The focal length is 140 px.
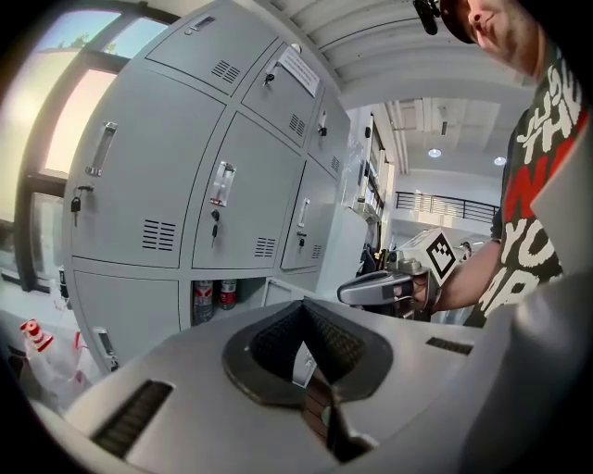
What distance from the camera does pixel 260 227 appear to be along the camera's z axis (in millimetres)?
425

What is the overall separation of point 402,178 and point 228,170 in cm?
726.2

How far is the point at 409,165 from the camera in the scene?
15.696 ft

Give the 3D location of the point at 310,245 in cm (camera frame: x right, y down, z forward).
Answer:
(5.7, 4.7, 62.9)

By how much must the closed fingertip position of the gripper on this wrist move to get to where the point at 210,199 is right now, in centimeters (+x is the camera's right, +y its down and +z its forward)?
(-22.1, -14.1, 19.3)

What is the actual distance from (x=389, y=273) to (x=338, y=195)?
2.029ft

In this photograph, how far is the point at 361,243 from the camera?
1028mm

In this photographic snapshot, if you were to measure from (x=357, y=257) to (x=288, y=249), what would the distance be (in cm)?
71.2

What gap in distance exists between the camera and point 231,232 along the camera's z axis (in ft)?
1.18

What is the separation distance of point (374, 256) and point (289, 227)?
3.894ft

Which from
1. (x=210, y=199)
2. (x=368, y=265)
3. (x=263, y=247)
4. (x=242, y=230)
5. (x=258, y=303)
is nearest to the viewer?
(x=210, y=199)

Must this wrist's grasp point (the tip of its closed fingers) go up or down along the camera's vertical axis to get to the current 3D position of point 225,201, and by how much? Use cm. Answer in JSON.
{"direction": "up", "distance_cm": 14.1}

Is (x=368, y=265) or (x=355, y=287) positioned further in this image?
(x=368, y=265)

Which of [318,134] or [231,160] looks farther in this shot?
[318,134]

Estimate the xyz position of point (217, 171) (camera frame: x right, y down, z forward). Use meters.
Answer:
(-0.199, -0.157, 0.299)

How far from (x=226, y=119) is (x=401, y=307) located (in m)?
0.54

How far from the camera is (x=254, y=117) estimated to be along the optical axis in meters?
0.33

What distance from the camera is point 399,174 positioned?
206.77 inches

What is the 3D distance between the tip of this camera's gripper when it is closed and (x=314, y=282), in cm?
64.9

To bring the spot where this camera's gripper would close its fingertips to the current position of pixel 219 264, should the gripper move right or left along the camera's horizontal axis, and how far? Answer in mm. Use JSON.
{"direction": "left", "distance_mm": 222}

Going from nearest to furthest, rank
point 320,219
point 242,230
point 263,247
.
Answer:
point 242,230 < point 263,247 < point 320,219

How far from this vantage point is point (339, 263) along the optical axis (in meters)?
0.80

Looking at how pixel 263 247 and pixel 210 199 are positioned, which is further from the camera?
pixel 263 247

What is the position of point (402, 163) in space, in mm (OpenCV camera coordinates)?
(4415, -3057, 4737)

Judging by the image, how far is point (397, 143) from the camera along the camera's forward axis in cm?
391.3

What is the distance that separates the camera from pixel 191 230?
28.2 cm

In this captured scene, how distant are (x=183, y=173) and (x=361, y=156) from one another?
1.33m
